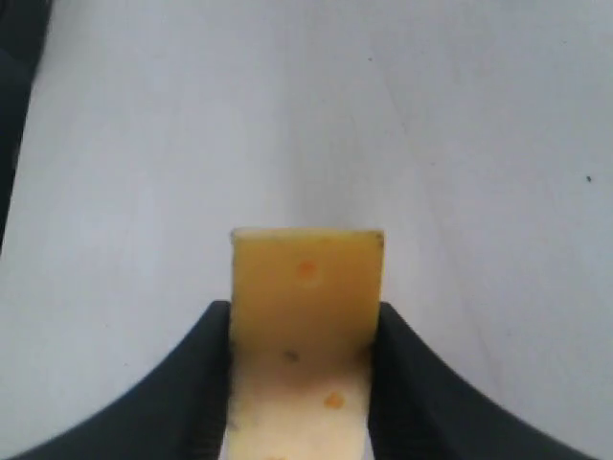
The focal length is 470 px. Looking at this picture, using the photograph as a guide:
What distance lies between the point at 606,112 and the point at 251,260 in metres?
0.12

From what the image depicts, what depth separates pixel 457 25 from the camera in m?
0.18

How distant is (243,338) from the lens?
98 mm

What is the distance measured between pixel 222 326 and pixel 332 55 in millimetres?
144

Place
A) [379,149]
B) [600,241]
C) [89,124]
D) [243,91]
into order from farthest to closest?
[89,124] → [243,91] → [379,149] → [600,241]

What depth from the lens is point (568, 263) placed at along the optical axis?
0.14m

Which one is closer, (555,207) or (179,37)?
(555,207)

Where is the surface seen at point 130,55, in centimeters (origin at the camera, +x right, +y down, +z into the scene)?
(-10.4, -9.3, 28.5)

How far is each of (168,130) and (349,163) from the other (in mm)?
109

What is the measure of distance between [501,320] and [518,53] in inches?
3.69

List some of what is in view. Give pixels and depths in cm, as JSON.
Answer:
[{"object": "sponge", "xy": [305, 317], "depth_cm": 9.9}]

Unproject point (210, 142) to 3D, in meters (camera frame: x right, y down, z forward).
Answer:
(-0.045, -0.033, 0.225)

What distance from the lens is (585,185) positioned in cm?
14.2

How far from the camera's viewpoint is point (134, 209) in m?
0.23

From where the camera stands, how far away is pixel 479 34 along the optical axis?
17.7cm

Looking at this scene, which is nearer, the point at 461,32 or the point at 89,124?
the point at 461,32

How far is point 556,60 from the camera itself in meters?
0.16

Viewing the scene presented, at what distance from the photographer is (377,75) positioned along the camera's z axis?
0.19 metres
